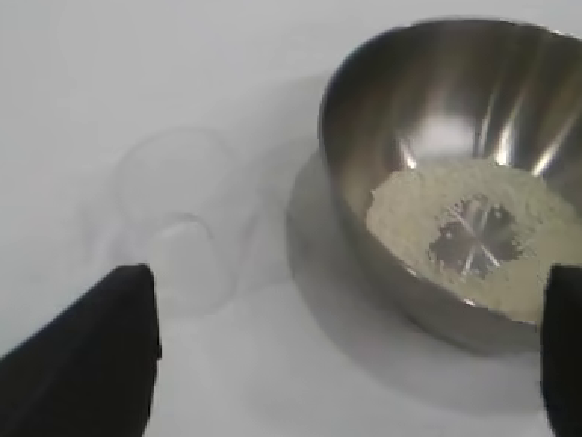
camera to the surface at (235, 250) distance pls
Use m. ~0.442 meters
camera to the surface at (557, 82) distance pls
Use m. ~0.488 meters
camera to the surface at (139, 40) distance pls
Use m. ~0.536 meters
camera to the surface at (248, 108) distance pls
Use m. ~0.509 meters
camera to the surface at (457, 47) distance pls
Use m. ~0.486 meters
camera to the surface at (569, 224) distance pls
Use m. ~0.494 meters
